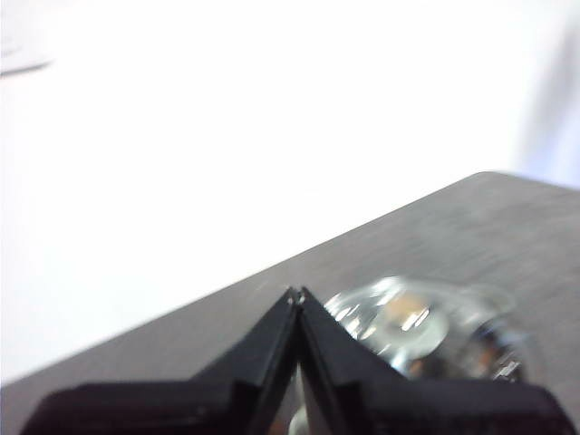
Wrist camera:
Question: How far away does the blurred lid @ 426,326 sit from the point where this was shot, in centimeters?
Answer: 39.0

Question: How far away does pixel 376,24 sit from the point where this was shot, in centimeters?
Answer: 82.2

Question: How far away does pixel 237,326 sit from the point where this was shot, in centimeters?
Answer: 71.4

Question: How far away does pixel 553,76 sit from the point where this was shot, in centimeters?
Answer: 111.1

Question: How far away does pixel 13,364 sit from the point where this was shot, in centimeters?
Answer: 67.0

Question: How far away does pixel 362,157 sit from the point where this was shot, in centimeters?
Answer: 89.6

